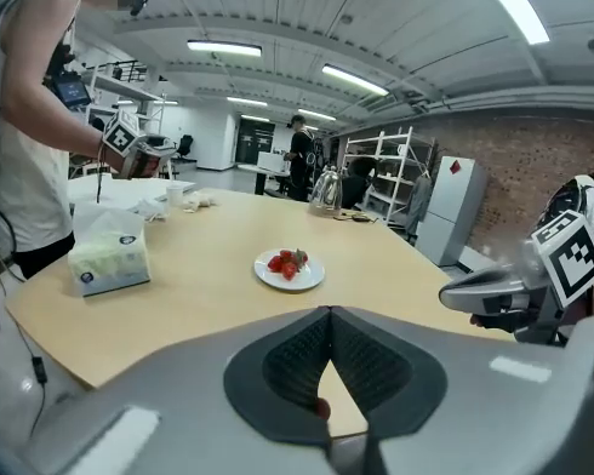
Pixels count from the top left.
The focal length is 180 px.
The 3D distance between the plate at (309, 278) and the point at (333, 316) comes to 11.1 in.
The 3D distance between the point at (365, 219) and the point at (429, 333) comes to 34.0 in.
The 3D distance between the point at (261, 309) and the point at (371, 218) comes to 31.8 in.
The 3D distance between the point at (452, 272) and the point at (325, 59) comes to 159.9 in.
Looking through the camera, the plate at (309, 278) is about 15.0 in away.
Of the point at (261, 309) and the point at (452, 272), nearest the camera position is the point at (261, 309).
